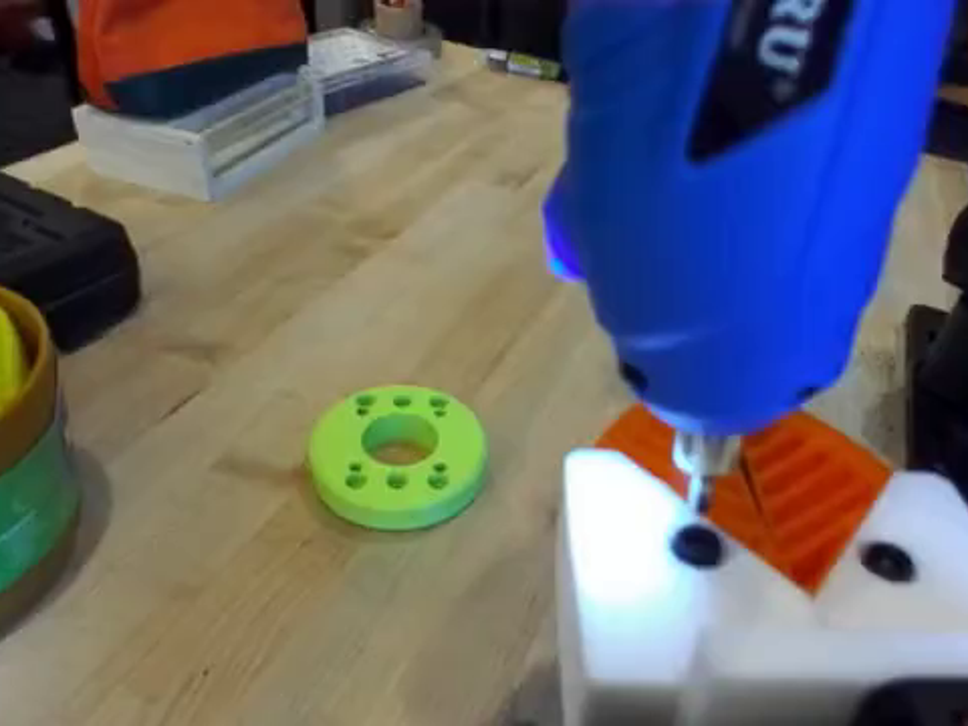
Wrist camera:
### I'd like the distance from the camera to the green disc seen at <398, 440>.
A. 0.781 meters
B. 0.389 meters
B

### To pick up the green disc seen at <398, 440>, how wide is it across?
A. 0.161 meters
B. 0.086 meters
B

